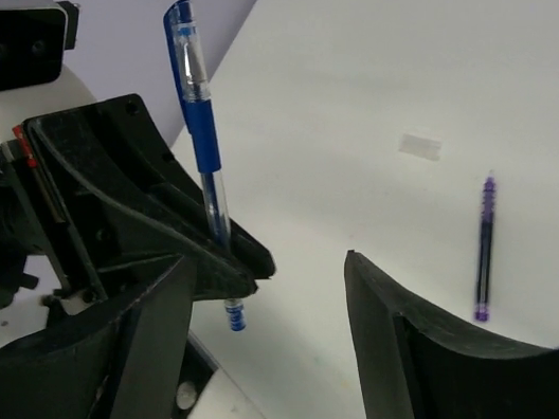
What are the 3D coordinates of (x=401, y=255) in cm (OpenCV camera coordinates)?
(10.7, 4.0, 36.4)

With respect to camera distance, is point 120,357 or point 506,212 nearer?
point 120,357

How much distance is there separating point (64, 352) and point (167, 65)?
27.64 inches

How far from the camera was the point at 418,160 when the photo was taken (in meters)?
0.391

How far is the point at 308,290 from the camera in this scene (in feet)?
1.358

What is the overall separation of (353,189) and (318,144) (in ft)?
0.289

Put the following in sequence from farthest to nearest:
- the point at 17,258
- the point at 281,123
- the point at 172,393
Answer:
1. the point at 281,123
2. the point at 17,258
3. the point at 172,393

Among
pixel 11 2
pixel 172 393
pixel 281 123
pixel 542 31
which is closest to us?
pixel 172 393

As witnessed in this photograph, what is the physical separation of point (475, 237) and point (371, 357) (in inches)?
10.25

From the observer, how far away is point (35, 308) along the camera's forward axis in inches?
15.97

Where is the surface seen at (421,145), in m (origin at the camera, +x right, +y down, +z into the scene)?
(0.135, -0.061, 0.394)

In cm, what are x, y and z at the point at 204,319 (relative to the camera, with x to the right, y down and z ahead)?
(-8.8, 13.0, 49.6)

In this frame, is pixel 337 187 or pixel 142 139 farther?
pixel 337 187

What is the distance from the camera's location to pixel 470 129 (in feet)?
1.206

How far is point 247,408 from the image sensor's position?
40.4 cm

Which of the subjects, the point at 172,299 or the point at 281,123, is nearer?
the point at 172,299

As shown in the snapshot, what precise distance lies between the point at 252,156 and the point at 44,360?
0.510 meters

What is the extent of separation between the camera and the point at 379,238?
1.263ft

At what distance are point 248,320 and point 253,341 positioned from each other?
2.5 centimetres

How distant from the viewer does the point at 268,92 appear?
597 millimetres

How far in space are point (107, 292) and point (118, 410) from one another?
0.417 ft

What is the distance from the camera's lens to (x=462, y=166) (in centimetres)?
35.9

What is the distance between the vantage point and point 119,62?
2.148ft
